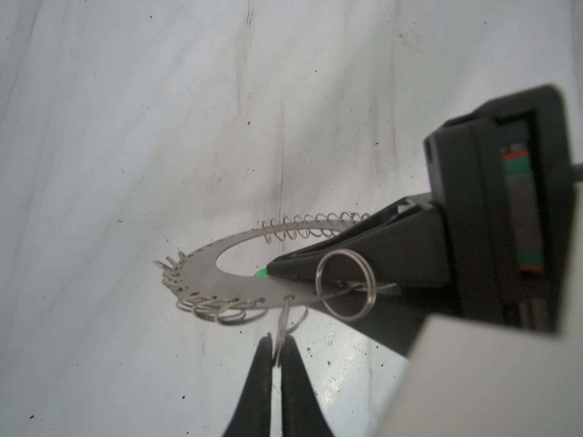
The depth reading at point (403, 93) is 29.1cm.
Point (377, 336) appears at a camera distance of 9.5cm.
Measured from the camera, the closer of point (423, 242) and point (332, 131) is point (423, 242).
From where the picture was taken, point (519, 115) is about 6.9cm away.
